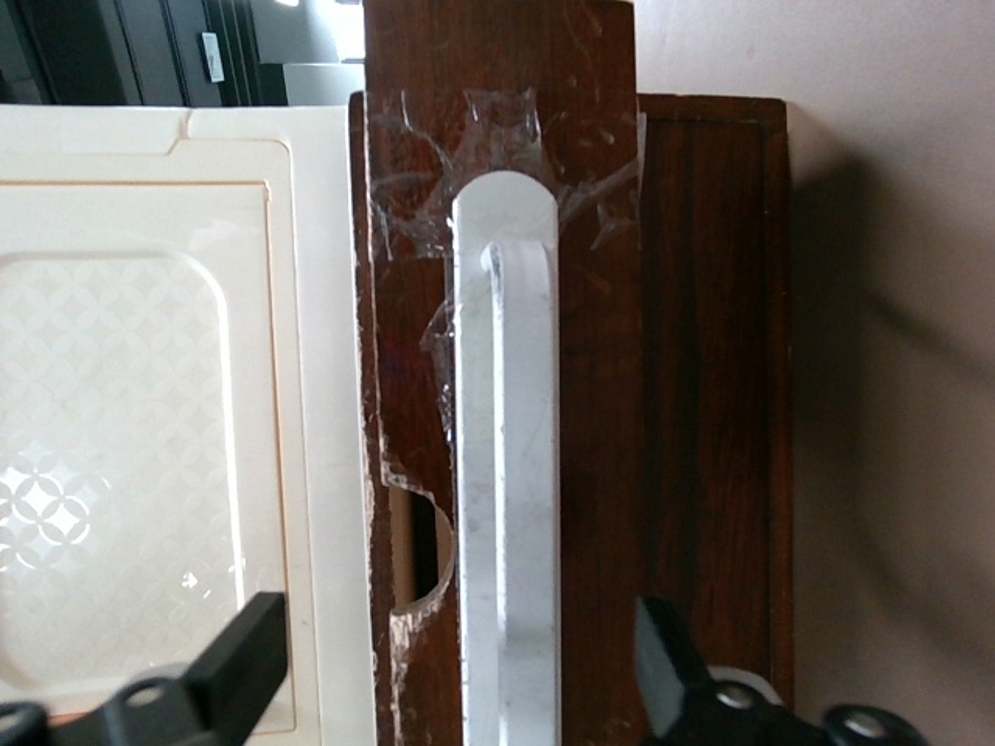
**I need to know whether the white handle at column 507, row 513 is less than 6 cm from the hand's fingertips. True or false?**
true

